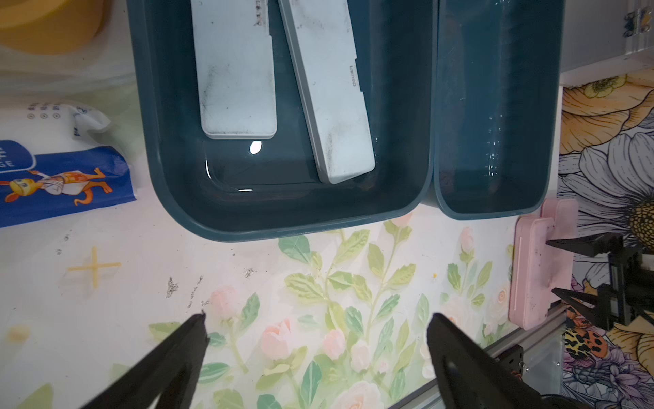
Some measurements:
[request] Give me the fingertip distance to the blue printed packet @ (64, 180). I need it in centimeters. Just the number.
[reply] 20.4
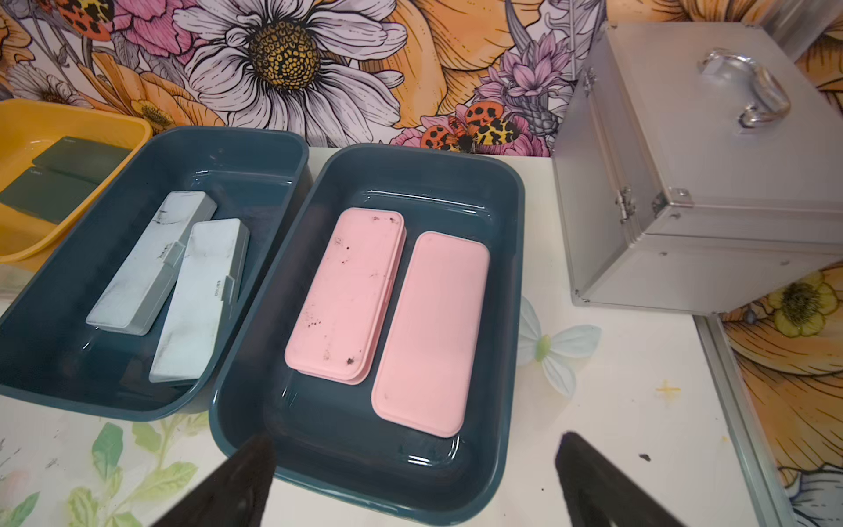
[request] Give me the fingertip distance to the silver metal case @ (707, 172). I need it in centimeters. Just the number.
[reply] 28.2
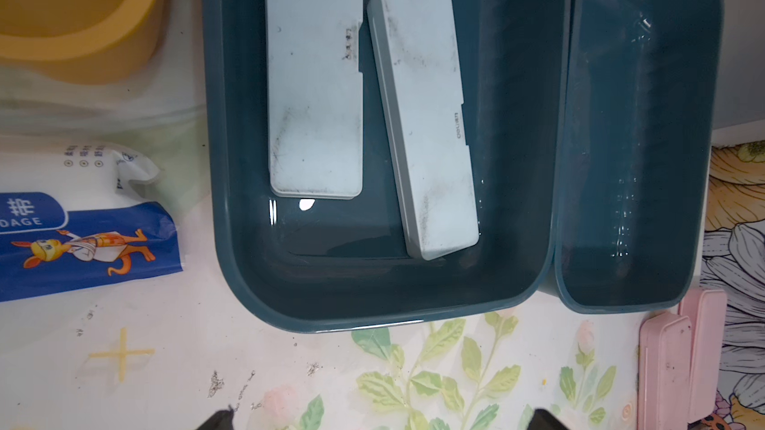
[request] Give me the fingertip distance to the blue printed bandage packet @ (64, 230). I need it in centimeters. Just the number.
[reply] 18.8
